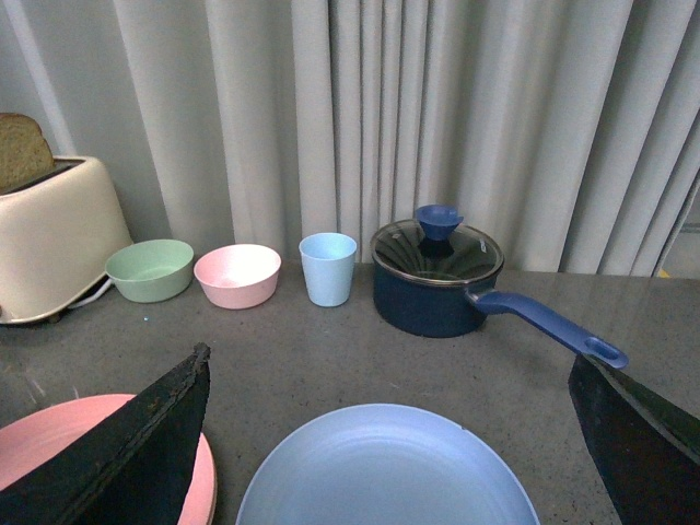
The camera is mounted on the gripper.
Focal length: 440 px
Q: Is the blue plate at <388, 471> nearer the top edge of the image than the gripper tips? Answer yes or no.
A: no
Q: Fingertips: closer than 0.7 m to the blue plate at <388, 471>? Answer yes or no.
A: yes
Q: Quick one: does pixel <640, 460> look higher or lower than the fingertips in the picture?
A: lower
